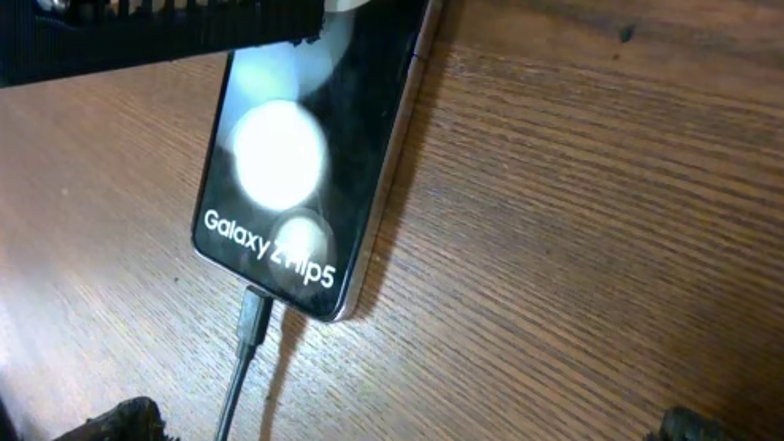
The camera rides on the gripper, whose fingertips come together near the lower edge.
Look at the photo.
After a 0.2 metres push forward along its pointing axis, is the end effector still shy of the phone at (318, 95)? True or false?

False.

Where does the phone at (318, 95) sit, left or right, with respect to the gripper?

left

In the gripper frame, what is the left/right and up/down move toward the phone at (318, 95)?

Left 0.030 metres and up 0.046 metres.

